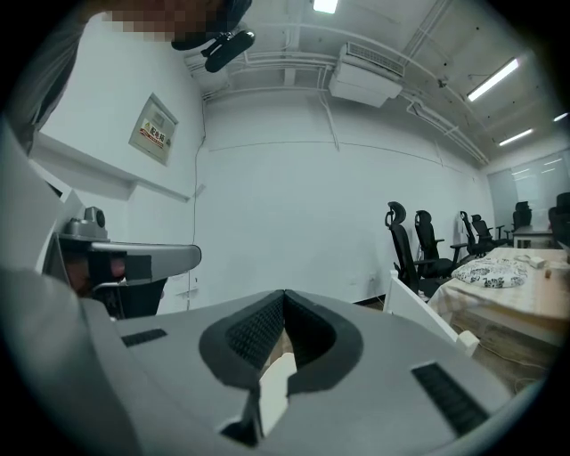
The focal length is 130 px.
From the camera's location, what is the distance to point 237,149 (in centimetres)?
137.1

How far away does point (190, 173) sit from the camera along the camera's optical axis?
120.7cm

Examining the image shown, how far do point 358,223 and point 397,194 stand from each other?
0.744 m

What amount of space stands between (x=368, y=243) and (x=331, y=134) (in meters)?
1.371

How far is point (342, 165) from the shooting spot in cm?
140.3

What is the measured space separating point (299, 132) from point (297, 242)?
1291 mm

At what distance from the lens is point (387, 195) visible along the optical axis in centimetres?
140.8

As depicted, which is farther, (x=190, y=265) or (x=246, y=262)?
(x=246, y=262)

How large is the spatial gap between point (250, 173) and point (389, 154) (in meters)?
1.853

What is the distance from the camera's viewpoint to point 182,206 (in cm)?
115.8

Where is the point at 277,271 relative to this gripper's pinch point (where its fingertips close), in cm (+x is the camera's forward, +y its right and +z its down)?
(121.8, -7.1, 38.9)

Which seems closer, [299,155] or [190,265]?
[190,265]

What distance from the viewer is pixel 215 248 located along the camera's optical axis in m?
1.312

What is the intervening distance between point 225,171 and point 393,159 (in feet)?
7.085

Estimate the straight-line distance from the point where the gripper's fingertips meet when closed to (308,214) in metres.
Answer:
1.294

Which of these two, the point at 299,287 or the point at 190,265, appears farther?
the point at 299,287

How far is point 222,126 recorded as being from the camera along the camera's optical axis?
1.368 metres

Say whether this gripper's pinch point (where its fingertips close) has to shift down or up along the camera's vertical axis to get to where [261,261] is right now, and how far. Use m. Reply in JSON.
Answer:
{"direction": "down", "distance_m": 0.289}

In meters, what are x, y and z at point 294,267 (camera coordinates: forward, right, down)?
(1.332, 0.093, 0.407)

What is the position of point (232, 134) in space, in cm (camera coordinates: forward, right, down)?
(137.3, -62.9, -112.7)

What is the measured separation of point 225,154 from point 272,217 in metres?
0.927

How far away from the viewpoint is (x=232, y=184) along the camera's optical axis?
1351mm

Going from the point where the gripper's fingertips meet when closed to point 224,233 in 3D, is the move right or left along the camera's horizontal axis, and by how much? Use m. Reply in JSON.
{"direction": "left", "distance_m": 0.616}

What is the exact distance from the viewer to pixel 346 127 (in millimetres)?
1433

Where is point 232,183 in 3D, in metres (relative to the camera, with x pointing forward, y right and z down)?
(1.352, -0.570, -0.478)
